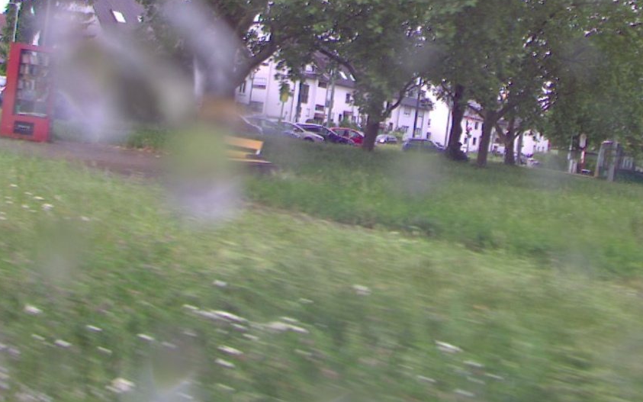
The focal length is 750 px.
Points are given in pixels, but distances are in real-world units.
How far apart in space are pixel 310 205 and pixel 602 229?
5333 mm

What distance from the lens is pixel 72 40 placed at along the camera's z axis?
59.9 metres

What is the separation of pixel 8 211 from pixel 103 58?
62.2m

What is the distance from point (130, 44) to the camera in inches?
2658

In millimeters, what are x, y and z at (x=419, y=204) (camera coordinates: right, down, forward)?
(1714, 57, 13155)

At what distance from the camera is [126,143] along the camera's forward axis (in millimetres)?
19972

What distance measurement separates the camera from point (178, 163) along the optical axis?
1840cm

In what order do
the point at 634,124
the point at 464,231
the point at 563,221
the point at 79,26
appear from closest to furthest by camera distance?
the point at 464,231
the point at 563,221
the point at 634,124
the point at 79,26

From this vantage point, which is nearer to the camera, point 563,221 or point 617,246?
point 617,246

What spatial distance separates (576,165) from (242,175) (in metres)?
56.0

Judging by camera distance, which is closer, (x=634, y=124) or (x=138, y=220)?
(x=138, y=220)

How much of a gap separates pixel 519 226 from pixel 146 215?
6348 mm

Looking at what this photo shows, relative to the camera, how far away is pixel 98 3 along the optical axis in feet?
194

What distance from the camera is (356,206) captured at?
1200 cm

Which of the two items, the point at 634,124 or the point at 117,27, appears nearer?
the point at 634,124

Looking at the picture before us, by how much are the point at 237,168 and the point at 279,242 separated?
8130mm

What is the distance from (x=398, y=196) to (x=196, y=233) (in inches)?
318

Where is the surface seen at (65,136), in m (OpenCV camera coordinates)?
(-6.67, -1.66, 20.06)

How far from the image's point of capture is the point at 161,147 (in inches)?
792

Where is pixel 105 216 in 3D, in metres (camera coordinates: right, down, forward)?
(-2.02, 0.12, 7.24)

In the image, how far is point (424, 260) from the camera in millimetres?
6325

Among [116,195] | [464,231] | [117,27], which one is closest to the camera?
[116,195]

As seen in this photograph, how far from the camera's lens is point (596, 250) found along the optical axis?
35.5ft
